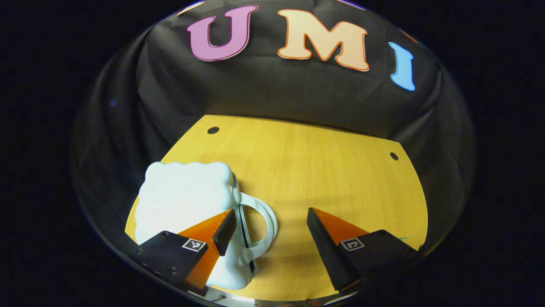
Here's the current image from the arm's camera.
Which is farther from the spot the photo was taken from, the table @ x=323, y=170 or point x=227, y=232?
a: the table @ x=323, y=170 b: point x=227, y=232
a: the table @ x=323, y=170
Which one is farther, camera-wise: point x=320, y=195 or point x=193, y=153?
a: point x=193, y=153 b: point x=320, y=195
a: point x=193, y=153
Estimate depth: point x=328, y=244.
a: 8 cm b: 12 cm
a: 8 cm
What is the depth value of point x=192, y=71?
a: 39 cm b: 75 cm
a: 39 cm
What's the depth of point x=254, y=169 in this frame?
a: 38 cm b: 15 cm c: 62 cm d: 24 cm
a: 38 cm
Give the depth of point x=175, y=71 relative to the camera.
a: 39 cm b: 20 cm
a: 39 cm
